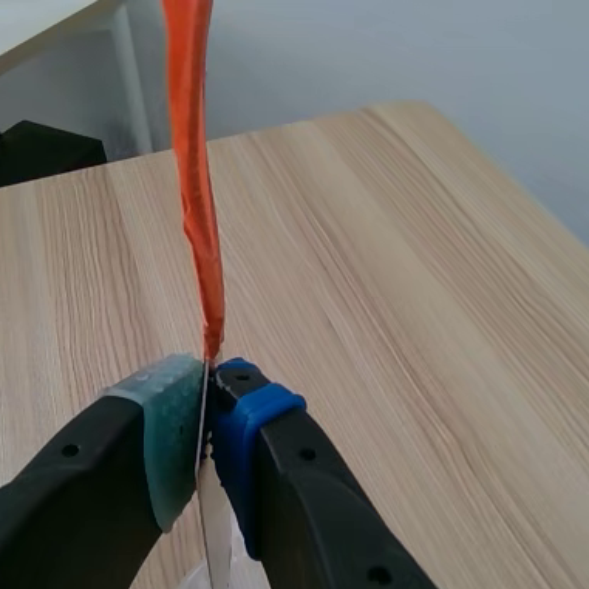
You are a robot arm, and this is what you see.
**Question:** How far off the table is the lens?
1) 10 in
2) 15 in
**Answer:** 2

